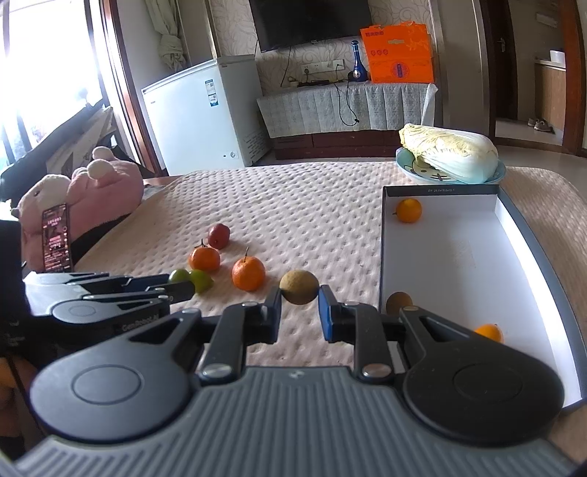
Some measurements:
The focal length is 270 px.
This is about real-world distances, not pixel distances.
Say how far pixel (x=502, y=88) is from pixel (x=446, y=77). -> 1.54 m
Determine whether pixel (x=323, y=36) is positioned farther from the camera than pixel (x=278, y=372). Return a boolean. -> True
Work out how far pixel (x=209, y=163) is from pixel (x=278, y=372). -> 2.14 m
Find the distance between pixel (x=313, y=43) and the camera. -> 1.81 m
